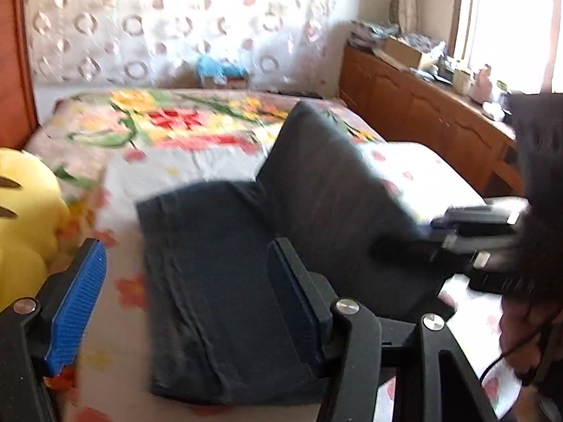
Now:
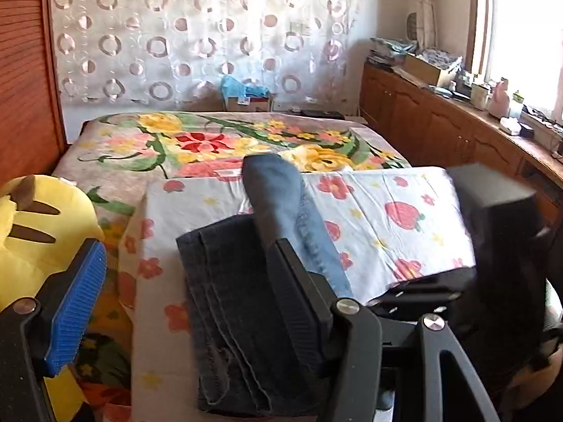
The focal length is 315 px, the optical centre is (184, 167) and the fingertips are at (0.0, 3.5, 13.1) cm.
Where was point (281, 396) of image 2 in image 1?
[243, 380]
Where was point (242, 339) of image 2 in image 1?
[204, 315]
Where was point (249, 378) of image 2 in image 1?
[206, 358]
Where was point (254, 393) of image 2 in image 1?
[211, 376]
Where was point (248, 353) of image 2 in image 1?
[210, 331]
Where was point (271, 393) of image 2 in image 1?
[231, 377]
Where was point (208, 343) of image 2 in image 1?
[164, 320]
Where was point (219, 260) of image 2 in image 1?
[181, 227]
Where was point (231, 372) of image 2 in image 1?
[188, 352]
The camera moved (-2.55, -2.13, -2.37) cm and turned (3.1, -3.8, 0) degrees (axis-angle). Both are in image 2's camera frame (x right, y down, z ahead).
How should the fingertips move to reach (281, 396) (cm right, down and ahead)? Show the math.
Match in image 1: (243, 380)
Lens distortion: too large to triangulate
Depth ≈ 18.8 cm
Right of the camera ≈ 7.5 cm
Down from the camera ≈ 17.7 cm
Offset = (right, down, depth) − fingertips = (7.5, 17.7, 18.8) − (0.0, 3.5, 13.1) = (7.5, 14.2, 5.7) cm
Would closing now pinch that exact spot? no
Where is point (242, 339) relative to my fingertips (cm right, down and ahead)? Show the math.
Match in image 1: (204, 315)
Lens distortion: too large to triangulate
Depth ≈ 24.5 cm
Right of the camera ≈ 5.1 cm
Down from the camera ≈ 15.2 cm
Offset = (right, down, depth) − fingertips = (5.1, 15.2, 24.5) − (0.0, 3.5, 13.1) = (5.1, 11.7, 11.4) cm
Would closing now pinch that exact spot? no
